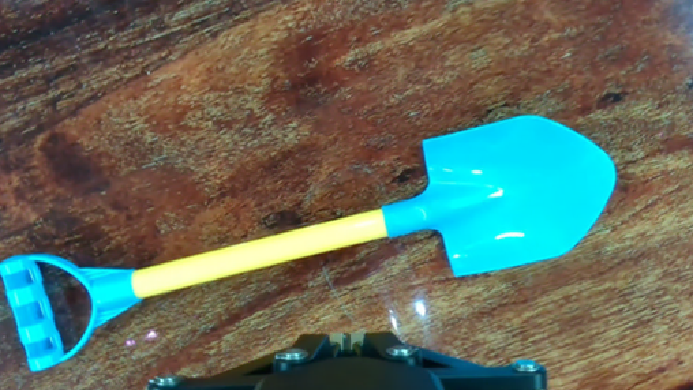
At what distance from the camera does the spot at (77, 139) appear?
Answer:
16.9in
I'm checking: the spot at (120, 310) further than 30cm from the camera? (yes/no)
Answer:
yes
